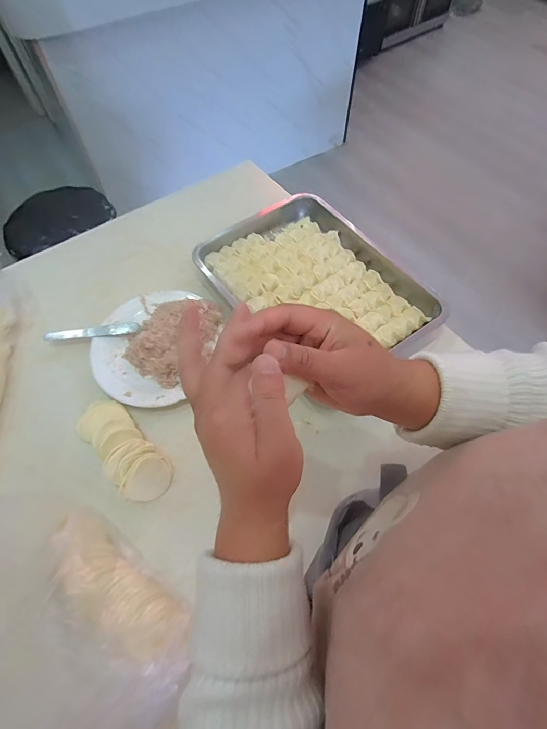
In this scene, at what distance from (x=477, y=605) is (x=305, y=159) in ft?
7.442

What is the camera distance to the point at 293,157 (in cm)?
202.3

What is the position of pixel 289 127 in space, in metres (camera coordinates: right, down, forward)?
(0.081, -1.215, 1.895)

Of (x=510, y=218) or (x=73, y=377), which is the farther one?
(x=510, y=218)

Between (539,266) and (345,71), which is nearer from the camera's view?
(539,266)

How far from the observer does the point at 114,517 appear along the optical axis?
50.9 cm

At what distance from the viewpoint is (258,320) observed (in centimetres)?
24.0

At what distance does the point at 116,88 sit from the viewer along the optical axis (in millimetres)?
1372

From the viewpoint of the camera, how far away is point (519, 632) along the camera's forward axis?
0.160 meters

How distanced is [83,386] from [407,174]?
206.5 centimetres

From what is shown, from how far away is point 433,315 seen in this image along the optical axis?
63.4cm

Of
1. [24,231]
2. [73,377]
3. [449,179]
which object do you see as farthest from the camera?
[449,179]

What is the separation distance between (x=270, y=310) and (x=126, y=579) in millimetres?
391

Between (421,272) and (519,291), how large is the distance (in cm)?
42.9

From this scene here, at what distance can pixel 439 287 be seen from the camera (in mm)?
1748

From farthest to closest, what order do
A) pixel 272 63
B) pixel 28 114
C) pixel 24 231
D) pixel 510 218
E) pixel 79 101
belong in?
1. pixel 28 114
2. pixel 510 218
3. pixel 272 63
4. pixel 79 101
5. pixel 24 231

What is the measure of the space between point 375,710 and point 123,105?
1824mm

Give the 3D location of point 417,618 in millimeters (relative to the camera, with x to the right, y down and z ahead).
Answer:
(75, 132, 192)

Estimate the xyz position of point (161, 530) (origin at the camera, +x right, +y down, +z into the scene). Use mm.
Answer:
(-153, 228, 508)

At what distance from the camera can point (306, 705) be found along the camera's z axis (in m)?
0.229

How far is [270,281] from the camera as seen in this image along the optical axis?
67.4 centimetres

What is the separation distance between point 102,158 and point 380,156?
1507mm

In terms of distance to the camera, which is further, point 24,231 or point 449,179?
point 449,179
